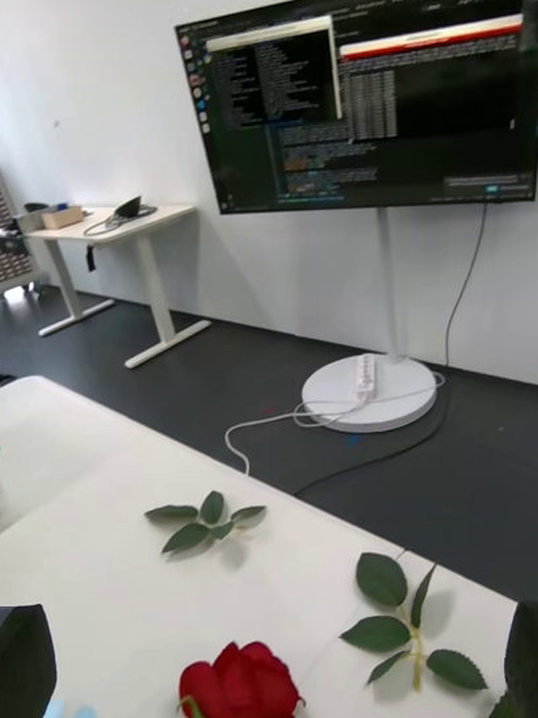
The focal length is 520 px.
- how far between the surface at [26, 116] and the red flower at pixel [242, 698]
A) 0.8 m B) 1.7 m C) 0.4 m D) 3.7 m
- D)
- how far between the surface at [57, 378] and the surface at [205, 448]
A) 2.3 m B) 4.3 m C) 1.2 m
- C)
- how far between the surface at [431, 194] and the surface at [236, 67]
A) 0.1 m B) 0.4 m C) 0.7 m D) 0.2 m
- C)
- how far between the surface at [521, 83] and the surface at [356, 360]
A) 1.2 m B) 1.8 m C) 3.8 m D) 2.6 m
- A)
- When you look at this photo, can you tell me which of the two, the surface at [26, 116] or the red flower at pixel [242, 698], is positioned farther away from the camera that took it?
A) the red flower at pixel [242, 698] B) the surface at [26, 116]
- B)
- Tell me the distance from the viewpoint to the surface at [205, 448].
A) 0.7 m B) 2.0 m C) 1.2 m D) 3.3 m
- B)
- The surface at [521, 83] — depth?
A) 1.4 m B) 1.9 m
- A)
